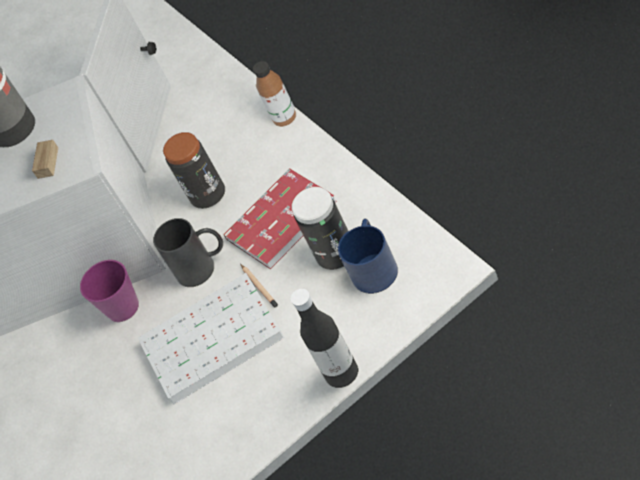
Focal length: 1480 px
What's the distance from my viewpoint to the bottle at (x=274, y=95)?
a) 2.79 meters
b) 5.41 meters
c) 0.74 meters
d) 1.44 meters
a
How far is the jar at (x=320, y=225) away from the cup at (x=110, y=290)?
a) 0.21 meters
b) 0.95 meters
c) 0.45 meters
c
What is the depth value of the block at (x=45, y=159)?
a) 2.54 meters
b) 1.70 meters
a
